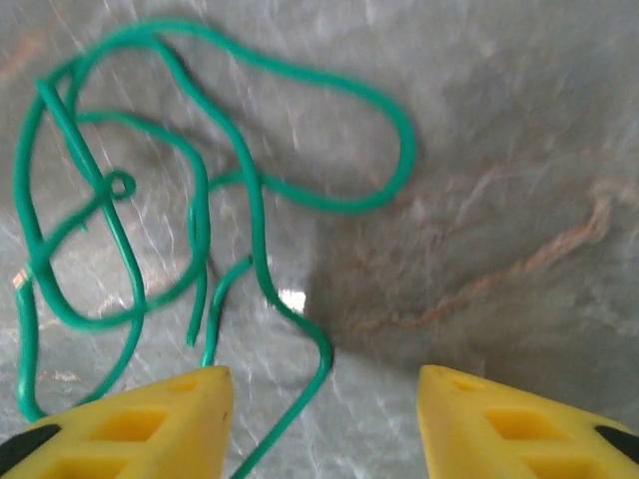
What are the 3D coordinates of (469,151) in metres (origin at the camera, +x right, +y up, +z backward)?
(0.029, 0.017, -0.077)

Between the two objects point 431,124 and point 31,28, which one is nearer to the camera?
point 431,124

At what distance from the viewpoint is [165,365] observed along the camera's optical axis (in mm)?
134

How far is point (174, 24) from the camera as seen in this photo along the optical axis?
0.096 m

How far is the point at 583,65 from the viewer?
0.218 ft

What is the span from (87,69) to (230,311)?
81 mm

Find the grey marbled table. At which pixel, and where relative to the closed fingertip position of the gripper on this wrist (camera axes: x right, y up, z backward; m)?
[500, 199], offset (0.035, 0.043, 0.016)

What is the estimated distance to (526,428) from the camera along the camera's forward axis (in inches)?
2.81

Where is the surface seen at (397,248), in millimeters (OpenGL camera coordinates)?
(17, -3, -89)

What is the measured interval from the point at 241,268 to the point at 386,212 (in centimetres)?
4.5

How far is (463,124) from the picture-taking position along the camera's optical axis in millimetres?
77

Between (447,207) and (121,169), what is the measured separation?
0.312 ft

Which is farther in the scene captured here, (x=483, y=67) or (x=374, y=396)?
(x=374, y=396)

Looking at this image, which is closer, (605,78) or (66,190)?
(605,78)

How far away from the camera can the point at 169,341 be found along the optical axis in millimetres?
130

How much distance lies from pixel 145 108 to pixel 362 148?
64 mm

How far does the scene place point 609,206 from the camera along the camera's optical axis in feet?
0.231

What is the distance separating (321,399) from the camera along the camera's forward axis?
0.109 meters
